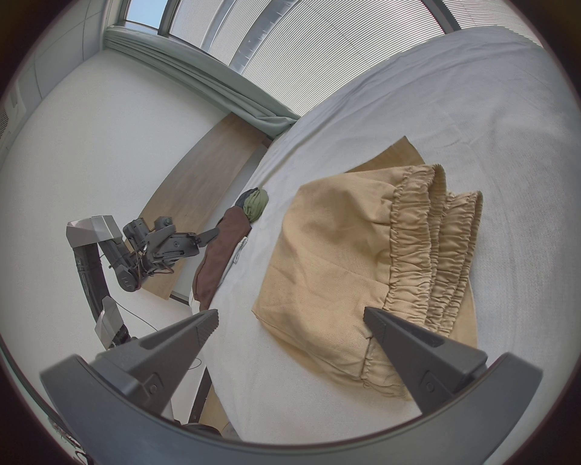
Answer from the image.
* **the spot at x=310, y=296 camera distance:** 143 millimeters.
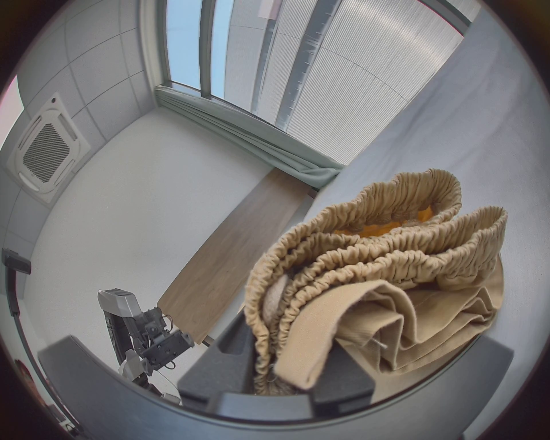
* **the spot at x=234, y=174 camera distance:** 1253 millimeters.
